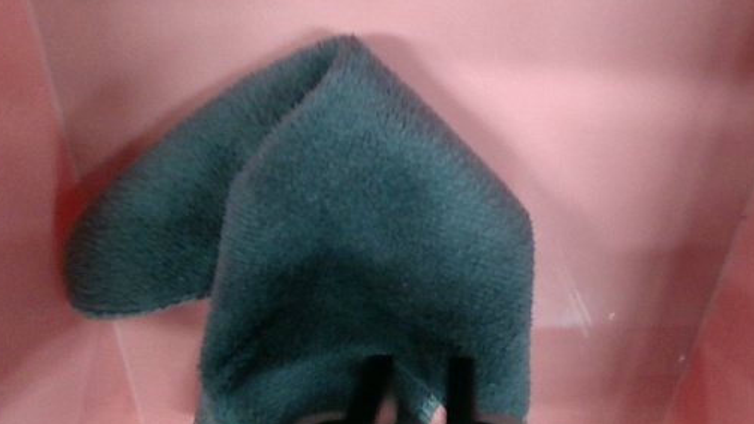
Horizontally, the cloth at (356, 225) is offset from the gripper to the left.
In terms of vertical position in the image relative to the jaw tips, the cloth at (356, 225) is further up.
